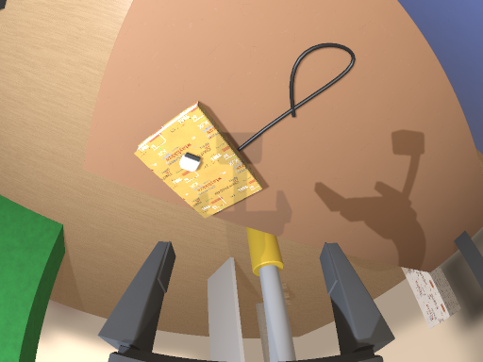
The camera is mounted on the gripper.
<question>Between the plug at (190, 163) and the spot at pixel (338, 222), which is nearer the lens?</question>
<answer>the plug at (190, 163)</answer>
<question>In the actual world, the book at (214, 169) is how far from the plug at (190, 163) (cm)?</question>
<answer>4.5 centimetres</answer>
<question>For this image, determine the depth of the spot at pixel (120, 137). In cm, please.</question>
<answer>34.5 centimetres</answer>
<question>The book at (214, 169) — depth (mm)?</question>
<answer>378 millimetres</answer>
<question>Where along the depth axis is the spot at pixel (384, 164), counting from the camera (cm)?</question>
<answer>44.1 centimetres</answer>
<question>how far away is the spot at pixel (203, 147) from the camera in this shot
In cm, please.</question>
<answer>34.9 centimetres</answer>
